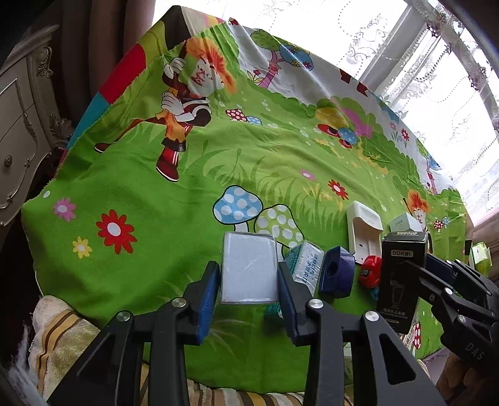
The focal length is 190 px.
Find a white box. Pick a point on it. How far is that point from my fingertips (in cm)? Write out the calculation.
Where the fingertips would meet: at (245, 265), depth: about 13.1 cm
White box: at (250, 255), depth: about 11.3 cm
Forward = object depth - fingertip depth = 11.3 - 13.1 = -1.8 cm
Right of the fingertips: about 0.3 cm
Down from the fingertips: about -1.1 cm
Total distance = sqrt(forward^2 + right^2 + down^2) = sqrt((-1.8)^2 + 0.3^2 + (-1.1)^2) = 2.1 cm
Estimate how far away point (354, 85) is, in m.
0.366
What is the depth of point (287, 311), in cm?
8.3
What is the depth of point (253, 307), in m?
0.149
